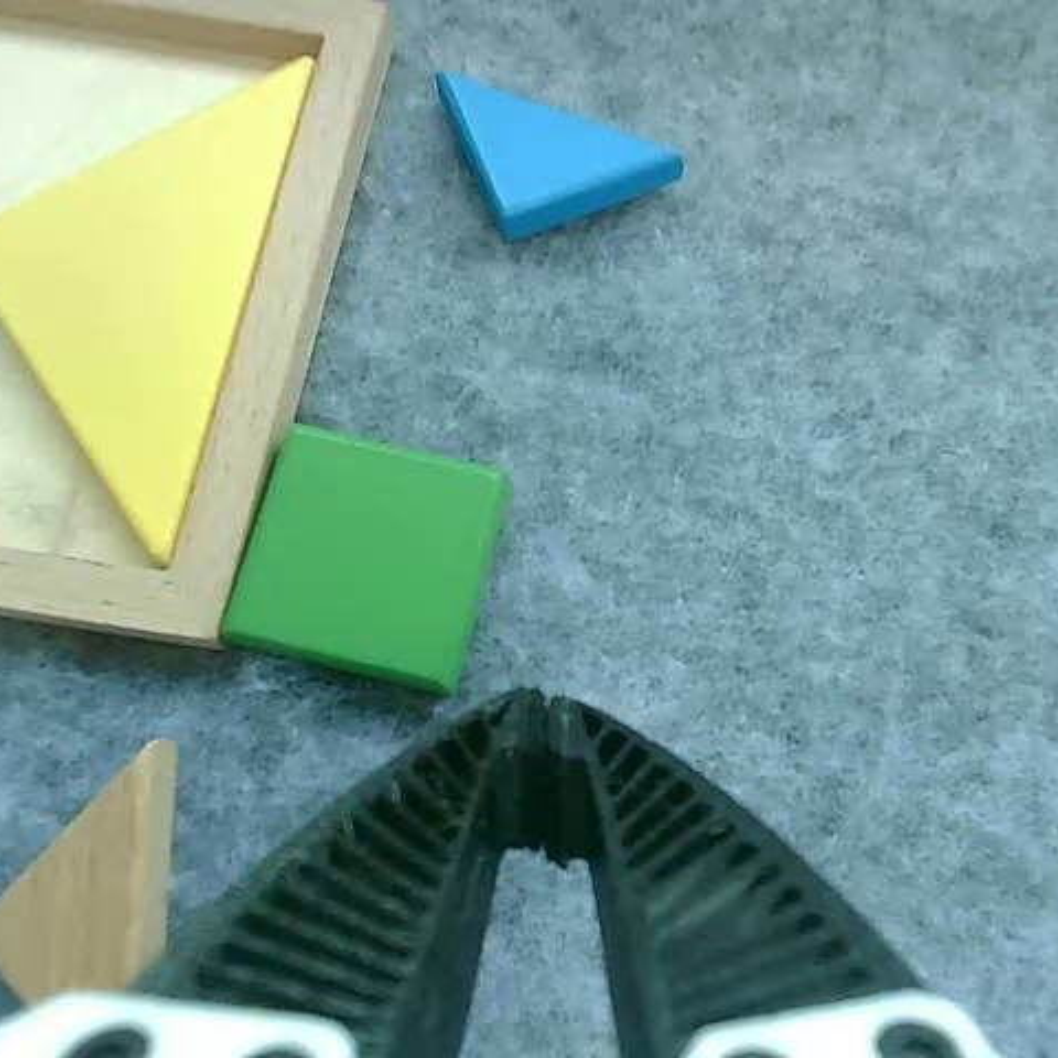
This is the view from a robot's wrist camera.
Prompt: narrower than 0.02 meters, the green square?
Response: no

Prompt: The small light blue triangle and the green square: which of them is farther from the lens?
Response: The small light blue triangle sits farther back.

